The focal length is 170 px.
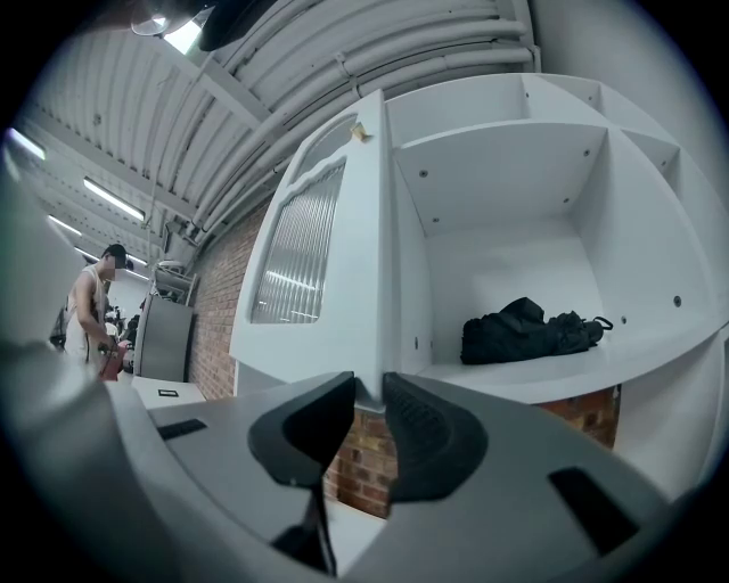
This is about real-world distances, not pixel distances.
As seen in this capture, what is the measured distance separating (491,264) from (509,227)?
111 mm

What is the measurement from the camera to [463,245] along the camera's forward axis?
36.5 cm

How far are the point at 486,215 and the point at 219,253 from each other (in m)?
2.45

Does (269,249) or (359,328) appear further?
(269,249)

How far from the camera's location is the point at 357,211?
0.15 metres

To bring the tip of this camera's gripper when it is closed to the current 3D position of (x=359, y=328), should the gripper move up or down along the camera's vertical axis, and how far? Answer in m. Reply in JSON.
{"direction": "up", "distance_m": 0.024}

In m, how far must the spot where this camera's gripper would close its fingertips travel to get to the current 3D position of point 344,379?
0.01

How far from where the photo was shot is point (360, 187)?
160mm

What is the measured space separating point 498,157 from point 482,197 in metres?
0.09

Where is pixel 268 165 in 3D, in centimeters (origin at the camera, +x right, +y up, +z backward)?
(-78.7, 97.4, -108.1)

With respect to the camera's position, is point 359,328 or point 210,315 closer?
point 359,328

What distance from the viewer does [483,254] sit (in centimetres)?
33.7

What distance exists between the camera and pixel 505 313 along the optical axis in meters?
0.23

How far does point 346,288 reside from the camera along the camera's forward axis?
0.14 meters

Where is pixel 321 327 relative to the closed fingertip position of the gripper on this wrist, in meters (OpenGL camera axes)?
(-0.032, 0.020, -0.034)

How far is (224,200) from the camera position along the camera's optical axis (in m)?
1.32

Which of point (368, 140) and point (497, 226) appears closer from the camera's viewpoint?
point (368, 140)

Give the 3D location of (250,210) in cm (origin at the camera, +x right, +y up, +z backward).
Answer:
(-126.2, 84.3, -154.6)

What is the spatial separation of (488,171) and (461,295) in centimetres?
24.2

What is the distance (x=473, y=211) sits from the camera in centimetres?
31.6

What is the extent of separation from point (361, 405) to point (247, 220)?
1.94 m

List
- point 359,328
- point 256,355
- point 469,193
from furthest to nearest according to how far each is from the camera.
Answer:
point 469,193 > point 256,355 > point 359,328

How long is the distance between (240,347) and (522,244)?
56.6cm

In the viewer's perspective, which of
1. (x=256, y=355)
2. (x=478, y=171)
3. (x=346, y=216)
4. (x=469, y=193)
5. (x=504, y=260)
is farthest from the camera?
(x=504, y=260)

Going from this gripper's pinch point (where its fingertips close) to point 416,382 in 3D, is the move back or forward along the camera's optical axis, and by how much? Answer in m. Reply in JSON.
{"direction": "back", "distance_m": 0.020}

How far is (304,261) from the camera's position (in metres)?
0.21

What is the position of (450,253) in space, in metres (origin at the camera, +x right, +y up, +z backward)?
(0.192, 0.082, -0.375)
